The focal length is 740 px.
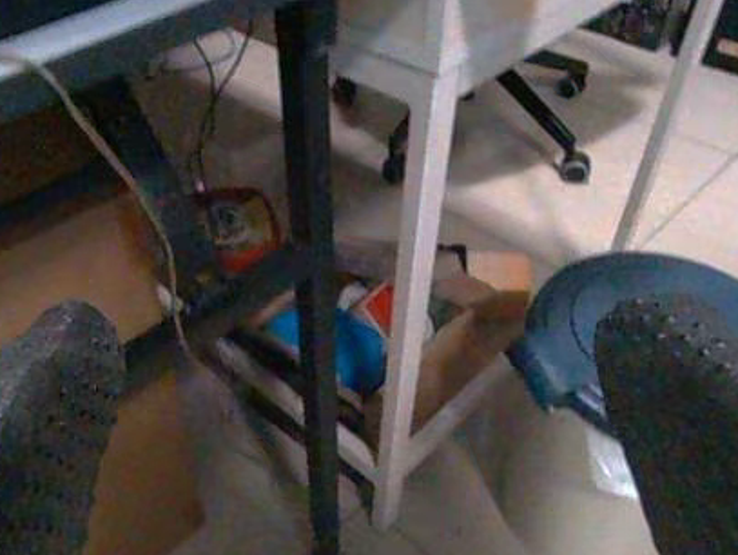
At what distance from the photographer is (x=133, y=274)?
1.938 feet

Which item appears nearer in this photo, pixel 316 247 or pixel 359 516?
pixel 316 247

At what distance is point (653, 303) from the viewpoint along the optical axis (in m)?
0.100

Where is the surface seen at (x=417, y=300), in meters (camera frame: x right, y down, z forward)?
(0.045, 0.022, 0.713)

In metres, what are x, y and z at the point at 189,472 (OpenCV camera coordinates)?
(-0.217, 0.235, 0.868)

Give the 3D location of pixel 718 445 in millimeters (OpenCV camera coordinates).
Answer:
(36, 17, 79)

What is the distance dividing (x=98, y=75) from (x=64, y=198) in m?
0.174

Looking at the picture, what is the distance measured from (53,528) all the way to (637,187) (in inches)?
46.66

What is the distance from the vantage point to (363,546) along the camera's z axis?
3.077ft

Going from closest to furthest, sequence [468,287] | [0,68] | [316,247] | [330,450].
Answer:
[0,68]
[316,247]
[330,450]
[468,287]

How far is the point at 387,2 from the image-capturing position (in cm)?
55.6

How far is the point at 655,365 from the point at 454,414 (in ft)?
2.974

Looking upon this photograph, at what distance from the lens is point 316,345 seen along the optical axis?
676 mm

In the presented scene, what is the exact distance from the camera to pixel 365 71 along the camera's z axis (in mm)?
601

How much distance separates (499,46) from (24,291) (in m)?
0.420

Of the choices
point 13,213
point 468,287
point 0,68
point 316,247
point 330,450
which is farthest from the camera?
point 468,287

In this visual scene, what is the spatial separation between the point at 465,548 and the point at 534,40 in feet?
2.039

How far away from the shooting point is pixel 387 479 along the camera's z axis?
90.8 cm

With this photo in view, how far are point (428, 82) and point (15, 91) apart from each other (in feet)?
1.095

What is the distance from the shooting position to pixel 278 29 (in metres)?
0.508

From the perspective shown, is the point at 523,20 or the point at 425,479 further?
the point at 425,479

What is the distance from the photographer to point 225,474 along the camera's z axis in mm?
1003

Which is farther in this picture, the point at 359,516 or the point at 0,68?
the point at 359,516
